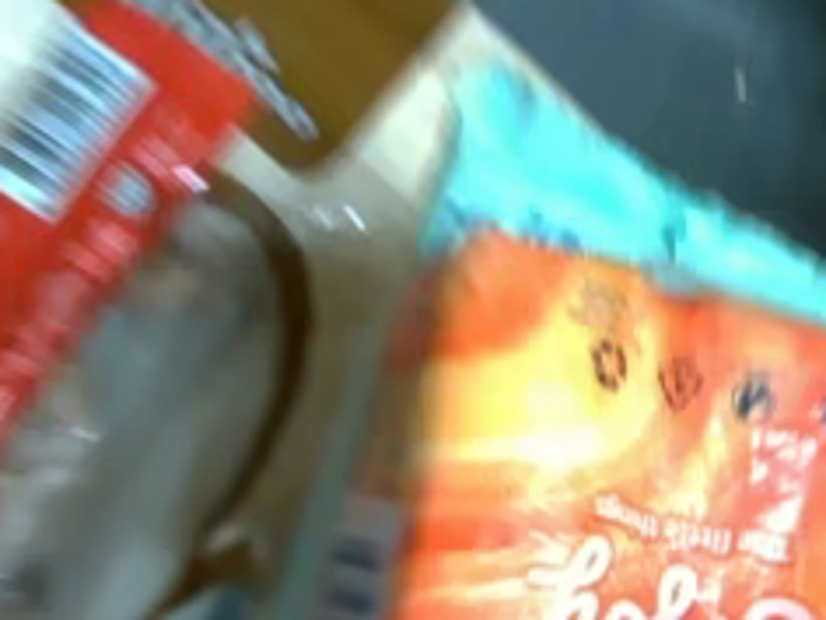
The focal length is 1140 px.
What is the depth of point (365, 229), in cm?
22.1
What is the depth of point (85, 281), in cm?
19.6
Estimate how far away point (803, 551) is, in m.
0.106
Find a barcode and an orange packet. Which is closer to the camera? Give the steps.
Barcode: at (92, 85), depth ≈ 20.2 cm
Orange packet: at (652, 464), depth ≈ 10.4 cm
Comparison: 10.4 < 20.2
Answer: orange packet
